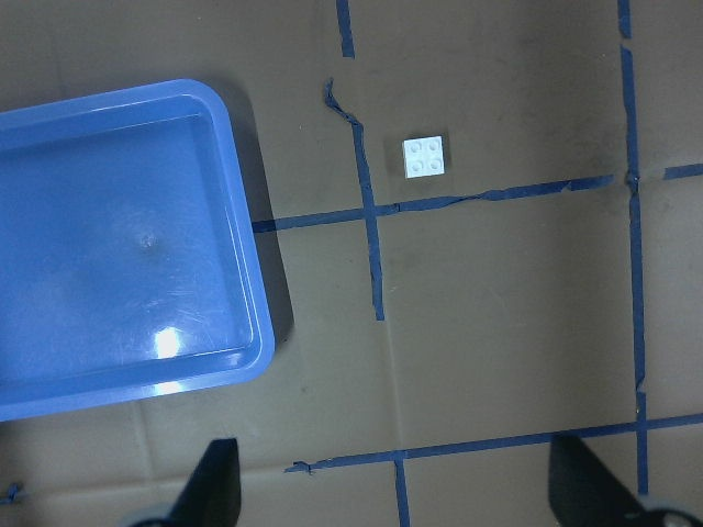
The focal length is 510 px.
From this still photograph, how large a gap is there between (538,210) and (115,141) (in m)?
0.382

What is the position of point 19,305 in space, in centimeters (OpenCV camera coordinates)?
(-31.4, 4.0, 47.8)

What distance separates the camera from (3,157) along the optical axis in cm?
45.5

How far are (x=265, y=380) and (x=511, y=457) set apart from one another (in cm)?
25.2

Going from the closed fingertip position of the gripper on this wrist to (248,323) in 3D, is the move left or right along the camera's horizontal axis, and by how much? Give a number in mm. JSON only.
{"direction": "left", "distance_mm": 110}

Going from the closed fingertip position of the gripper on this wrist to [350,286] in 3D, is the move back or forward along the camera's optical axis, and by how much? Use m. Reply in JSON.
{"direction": "forward", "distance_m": 0.313}

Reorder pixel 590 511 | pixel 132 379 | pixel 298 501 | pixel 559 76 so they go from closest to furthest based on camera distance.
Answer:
pixel 590 511
pixel 559 76
pixel 132 379
pixel 298 501

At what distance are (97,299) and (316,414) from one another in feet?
0.766

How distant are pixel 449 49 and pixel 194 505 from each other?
0.420 m

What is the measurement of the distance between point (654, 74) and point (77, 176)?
0.515 meters

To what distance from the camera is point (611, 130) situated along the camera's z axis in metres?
0.448

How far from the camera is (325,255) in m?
0.469

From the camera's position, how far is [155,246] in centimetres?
46.8

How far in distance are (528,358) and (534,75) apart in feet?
0.841

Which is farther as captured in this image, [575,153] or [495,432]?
[495,432]

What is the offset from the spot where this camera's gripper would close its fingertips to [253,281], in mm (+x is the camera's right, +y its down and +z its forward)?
(-98, -42, 280)

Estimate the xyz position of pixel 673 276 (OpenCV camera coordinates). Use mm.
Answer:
(295, 12, 469)

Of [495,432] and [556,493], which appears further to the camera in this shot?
[495,432]

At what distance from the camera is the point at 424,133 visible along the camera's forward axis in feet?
1.478

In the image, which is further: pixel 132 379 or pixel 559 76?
pixel 132 379

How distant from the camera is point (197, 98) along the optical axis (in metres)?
0.415

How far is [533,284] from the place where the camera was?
47.2 cm

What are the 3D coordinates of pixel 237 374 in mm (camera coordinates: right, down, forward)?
(-104, 100, 457)

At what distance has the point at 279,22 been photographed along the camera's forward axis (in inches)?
17.16

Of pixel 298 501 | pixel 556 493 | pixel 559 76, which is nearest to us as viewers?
pixel 556 493

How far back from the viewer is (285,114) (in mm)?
448

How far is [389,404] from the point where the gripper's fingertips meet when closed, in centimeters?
34.2
